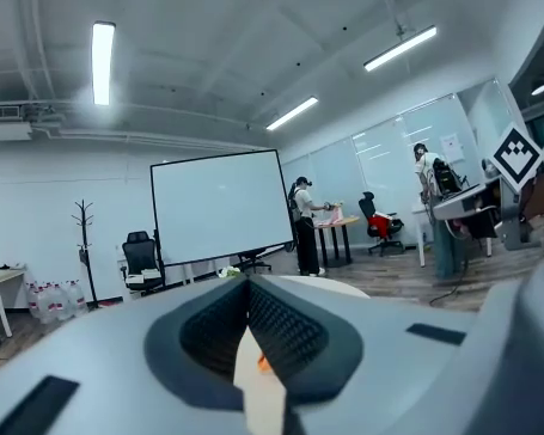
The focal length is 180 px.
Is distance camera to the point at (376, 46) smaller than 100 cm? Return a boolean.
False
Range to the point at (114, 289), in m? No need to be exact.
That's 2.15 m.
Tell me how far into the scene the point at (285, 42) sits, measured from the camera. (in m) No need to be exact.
It's about 2.13 m away.
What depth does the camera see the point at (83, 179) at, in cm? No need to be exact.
I'd say 193 cm.
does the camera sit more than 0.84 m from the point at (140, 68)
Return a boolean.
True
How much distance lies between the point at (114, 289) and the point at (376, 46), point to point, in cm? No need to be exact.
Straight line: 610 cm.
